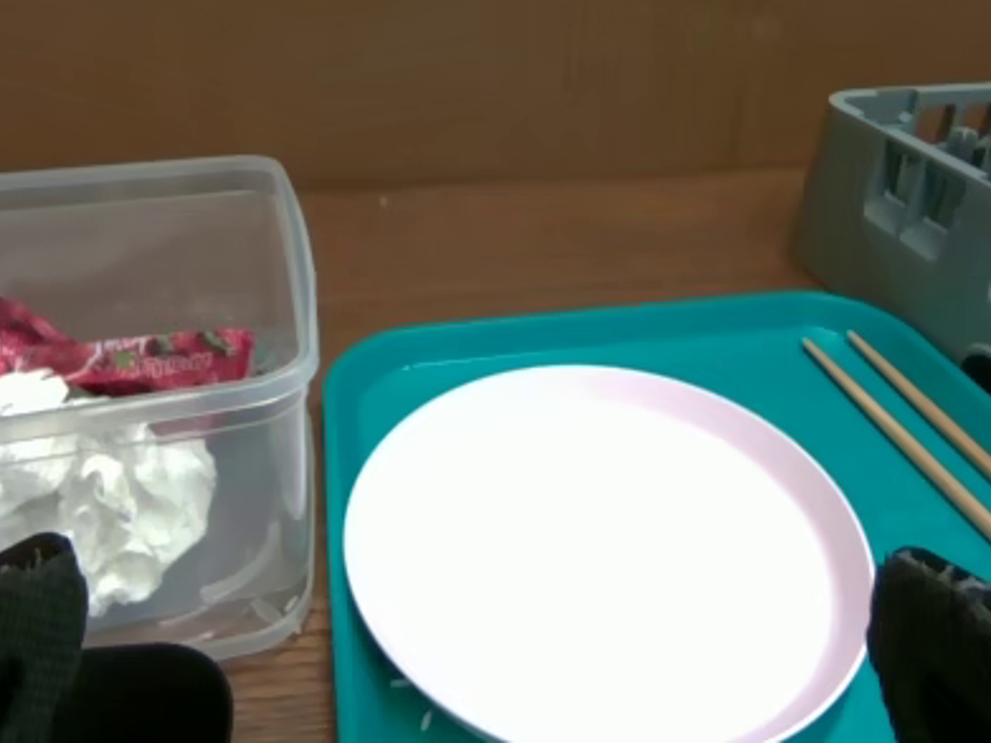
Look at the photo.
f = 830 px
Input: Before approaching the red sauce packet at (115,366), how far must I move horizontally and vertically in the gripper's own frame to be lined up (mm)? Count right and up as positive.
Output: (-152, -107)
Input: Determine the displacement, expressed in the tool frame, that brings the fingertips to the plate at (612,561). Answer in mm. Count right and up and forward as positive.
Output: (48, -151, 157)
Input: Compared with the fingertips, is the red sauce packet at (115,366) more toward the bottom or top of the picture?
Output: Top
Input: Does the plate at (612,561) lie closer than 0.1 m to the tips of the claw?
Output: No
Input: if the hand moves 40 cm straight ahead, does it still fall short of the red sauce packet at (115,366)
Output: No
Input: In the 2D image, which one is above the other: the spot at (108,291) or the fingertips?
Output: The spot at (108,291)
